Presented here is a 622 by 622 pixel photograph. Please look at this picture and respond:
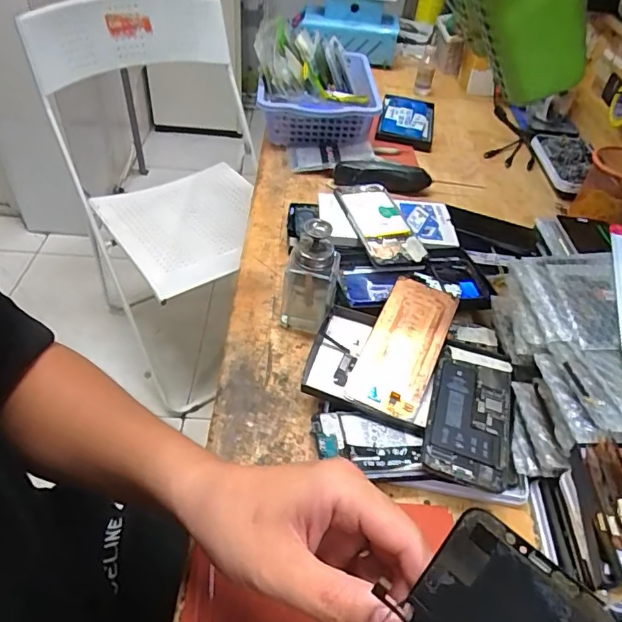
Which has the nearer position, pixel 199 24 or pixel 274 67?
pixel 274 67

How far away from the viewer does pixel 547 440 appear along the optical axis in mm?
422

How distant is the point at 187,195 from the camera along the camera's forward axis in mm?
1166

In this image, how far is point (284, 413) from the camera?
1.562 ft

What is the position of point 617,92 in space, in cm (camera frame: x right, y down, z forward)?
(46.9, -33.4, 76.7)

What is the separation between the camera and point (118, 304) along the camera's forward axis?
1.435m

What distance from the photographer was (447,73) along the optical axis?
1199 millimetres

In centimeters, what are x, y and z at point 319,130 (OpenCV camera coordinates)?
(1.3, -29.0, 80.8)

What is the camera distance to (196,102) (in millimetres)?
2062

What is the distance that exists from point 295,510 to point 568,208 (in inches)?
27.78

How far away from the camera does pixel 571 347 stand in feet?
1.372

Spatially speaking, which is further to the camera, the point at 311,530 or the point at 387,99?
the point at 387,99

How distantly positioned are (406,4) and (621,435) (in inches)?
63.93

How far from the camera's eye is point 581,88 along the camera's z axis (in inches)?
35.38

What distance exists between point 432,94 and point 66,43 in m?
0.727

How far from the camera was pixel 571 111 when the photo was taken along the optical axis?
929 mm

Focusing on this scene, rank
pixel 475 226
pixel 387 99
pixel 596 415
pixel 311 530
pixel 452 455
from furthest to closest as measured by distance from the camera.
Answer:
pixel 387 99, pixel 475 226, pixel 452 455, pixel 596 415, pixel 311 530

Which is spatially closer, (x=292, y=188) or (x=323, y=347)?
(x=323, y=347)

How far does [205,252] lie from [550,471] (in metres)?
0.824

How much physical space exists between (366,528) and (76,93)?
193.6 centimetres

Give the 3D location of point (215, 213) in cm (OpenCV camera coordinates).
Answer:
(-21.9, -22.2, 114.5)

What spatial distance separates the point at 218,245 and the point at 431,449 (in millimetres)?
773

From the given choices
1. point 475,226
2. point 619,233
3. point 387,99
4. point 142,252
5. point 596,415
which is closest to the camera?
point 596,415
